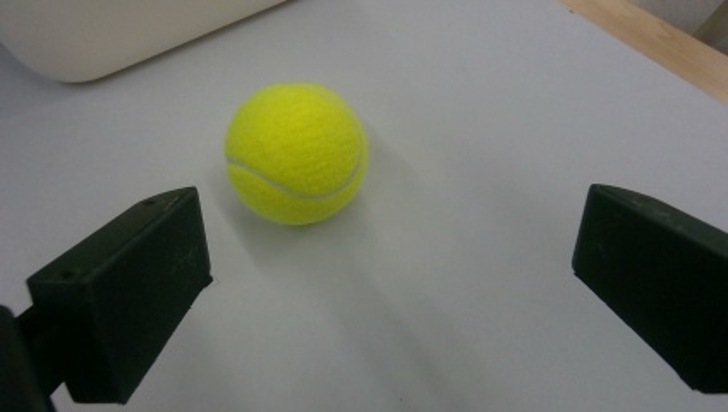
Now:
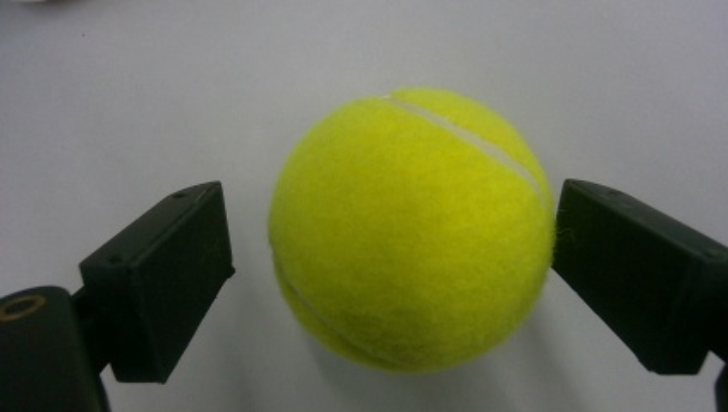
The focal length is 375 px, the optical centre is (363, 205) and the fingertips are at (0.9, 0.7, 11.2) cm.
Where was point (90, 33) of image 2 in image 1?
[107, 98]
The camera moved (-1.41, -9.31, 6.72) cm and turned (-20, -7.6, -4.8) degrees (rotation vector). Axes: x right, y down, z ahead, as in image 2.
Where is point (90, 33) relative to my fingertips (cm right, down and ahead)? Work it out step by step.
In image 1: (107, 98)
Lens distortion: small
Corrected for the turn = (107, 98) rotated by (20, 7.6, 4.8) degrees = (152, -72)
Shift in y = -72 - 33 = -105 px
Pixels from centre = -72 - 205 = -277 px
Depth = (focal length × move down - pixels from centre × move ahead) / shift = (375 × (-9.31) - (-277) × 6.72) / (-105) = (-3491.25 - (-1861.44)) / (-105) = -1629.81 / (-105) = 15.5 cm
Right of the camera = (x - centre x) × depth / focal length = (90 - 363) × 15.5 / 375 = -11.3 cm
Down from the camera = (y - centre y) × depth / focal length = (33 - 205) × 15.5 / 375 = -7.1 cm
From the fingertips = (right, down, depth) - fingertips = (-11.3, -7.1, 15.5) - (0.9, 0.7, 11.2) = (-12.2, -7.8, 4.3) cm
Between the fingers? no
